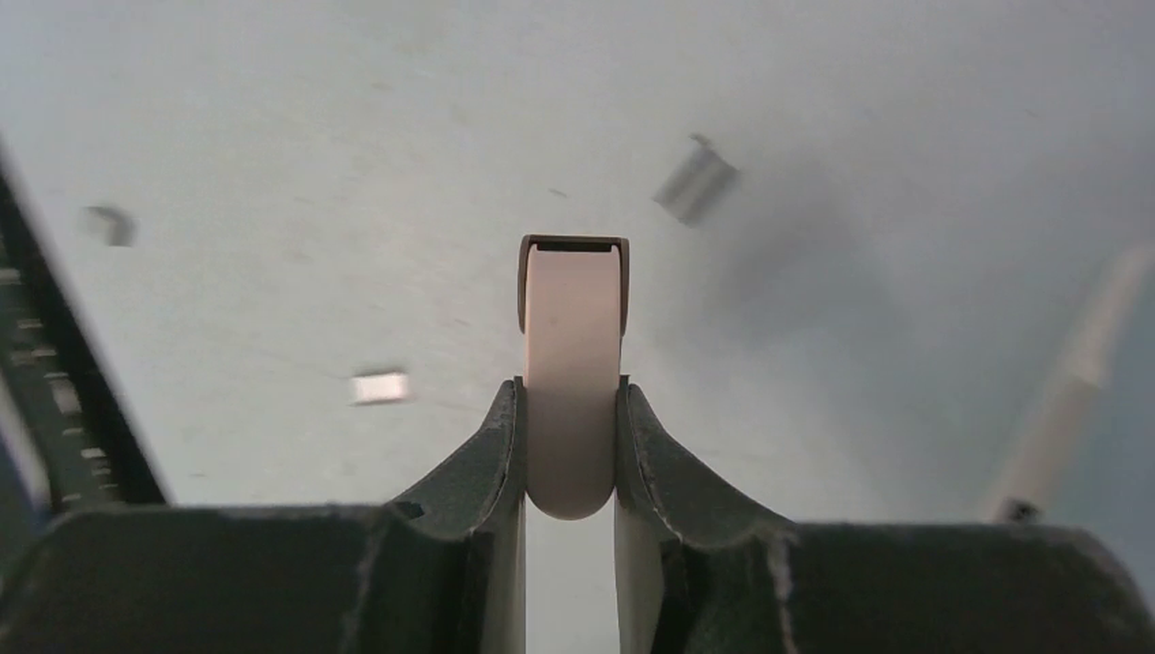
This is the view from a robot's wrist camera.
**Question:** Give your best guess for how wide the slim stapler is. Give it in m. A rough figure will do.
**Answer:** 0.02 metres

**Question:** How long is the slim stapler in actual size in m? A rough figure will do.
**Answer:** 0.07 metres

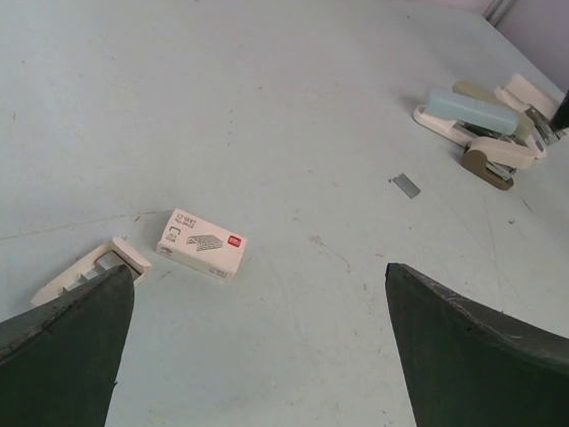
**Question:** Give your best guess for how wide the closed staple box is. Give it in m. A rough figure will do.
**Answer:** 0.03 metres

**Question:** How long is the closed staple box in actual size in m? A rough figure will do.
**Answer:** 0.05 metres

